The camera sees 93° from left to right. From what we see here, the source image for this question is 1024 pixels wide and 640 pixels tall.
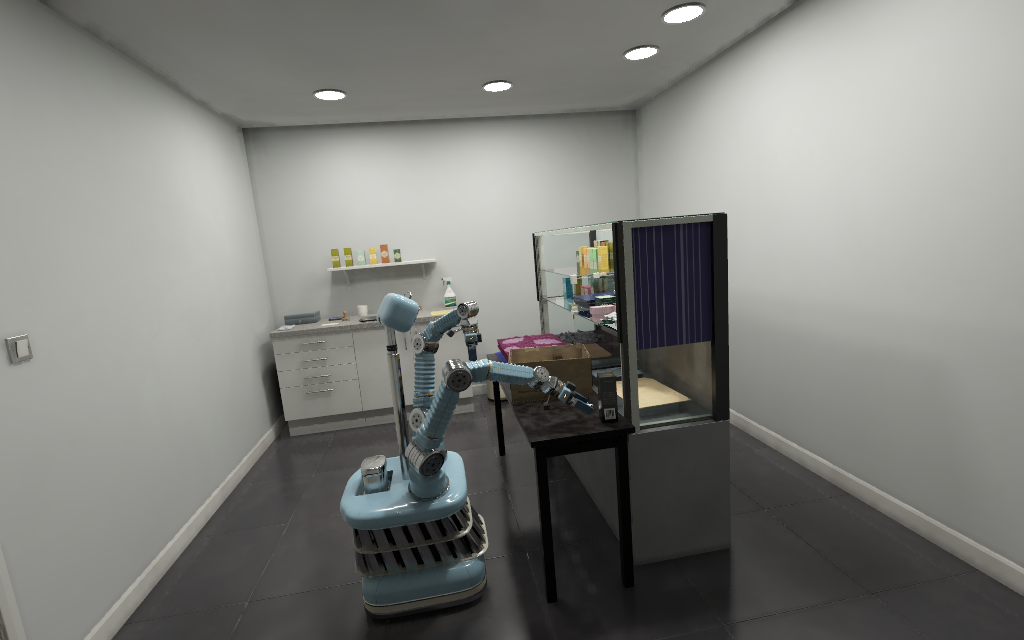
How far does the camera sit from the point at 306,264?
4.22 m

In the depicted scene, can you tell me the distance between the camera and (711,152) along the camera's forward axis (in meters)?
3.38

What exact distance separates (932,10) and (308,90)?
326.5 cm

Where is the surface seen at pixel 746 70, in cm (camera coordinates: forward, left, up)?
(293.8, -141.2, 150.3)

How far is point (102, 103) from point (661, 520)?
3.13 m

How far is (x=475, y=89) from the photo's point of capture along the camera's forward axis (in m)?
3.50

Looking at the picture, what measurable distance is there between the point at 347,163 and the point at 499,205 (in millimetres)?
1346

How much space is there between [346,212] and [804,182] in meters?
3.40

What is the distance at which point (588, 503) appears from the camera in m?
2.60

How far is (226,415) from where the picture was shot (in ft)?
10.35

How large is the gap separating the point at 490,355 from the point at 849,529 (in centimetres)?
205.7

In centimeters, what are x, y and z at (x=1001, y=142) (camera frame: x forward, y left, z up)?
(168.8, -169.4, 61.4)

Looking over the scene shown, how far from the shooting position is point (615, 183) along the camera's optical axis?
14.929 feet

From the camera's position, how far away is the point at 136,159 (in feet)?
8.10

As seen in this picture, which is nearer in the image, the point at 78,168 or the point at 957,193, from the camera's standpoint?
the point at 957,193

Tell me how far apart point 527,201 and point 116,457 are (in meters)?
3.42

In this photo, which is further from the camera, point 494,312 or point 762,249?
point 494,312

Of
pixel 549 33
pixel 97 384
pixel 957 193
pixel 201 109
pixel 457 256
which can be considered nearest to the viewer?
pixel 957 193

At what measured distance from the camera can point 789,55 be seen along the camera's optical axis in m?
2.59

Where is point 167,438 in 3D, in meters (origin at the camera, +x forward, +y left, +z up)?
(2.473, 1.747, -0.601)

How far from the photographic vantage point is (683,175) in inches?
148.84

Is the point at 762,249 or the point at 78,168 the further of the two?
the point at 762,249

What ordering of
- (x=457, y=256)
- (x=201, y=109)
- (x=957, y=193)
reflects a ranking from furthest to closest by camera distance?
(x=457, y=256)
(x=201, y=109)
(x=957, y=193)
